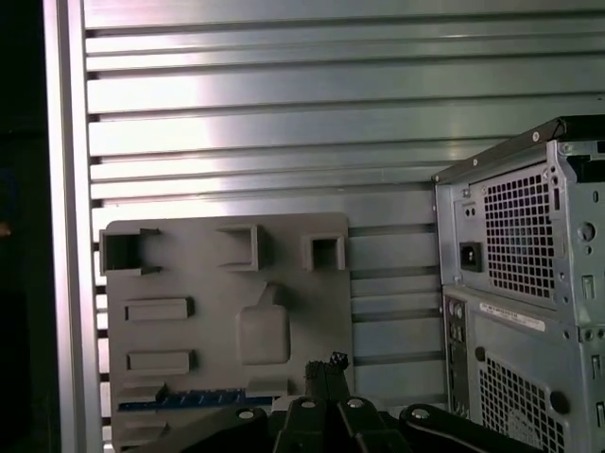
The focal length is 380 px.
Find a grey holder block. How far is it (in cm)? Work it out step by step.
Pixel: (322, 249)
Edges: (302, 251), (344, 251)
Size in pixels = 344 - 302 = 42 px
Actual size ≈ 3.3 cm
Distance = focal length × actual size / size in pixels = 380 × 3.3 / 42 = 29.9 cm
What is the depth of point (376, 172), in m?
0.348
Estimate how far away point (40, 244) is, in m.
1.152
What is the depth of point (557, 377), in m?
0.192
